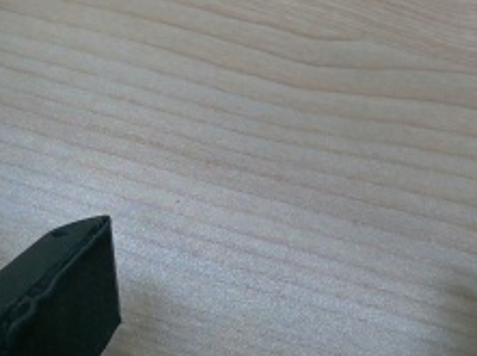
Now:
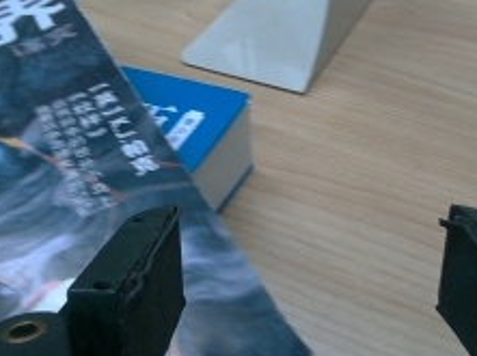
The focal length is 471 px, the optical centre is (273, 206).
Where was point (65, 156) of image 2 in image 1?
out of view
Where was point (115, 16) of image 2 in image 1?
out of view
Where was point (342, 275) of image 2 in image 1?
[57, 107]
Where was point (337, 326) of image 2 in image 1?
[41, 180]
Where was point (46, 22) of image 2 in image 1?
out of view
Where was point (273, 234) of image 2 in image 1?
out of view
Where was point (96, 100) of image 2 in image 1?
out of view
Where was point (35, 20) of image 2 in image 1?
out of view
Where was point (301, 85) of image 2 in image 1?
out of view
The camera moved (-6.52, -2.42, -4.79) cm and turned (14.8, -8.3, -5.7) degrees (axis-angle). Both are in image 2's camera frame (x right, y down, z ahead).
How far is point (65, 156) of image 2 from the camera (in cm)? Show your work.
Match in image 1: out of view, so can't triangulate
Estimated depth ~ 15.9 cm
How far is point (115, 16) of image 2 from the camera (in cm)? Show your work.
Match in image 1: out of view, so can't triangulate
Estimated depth ~ 31.8 cm
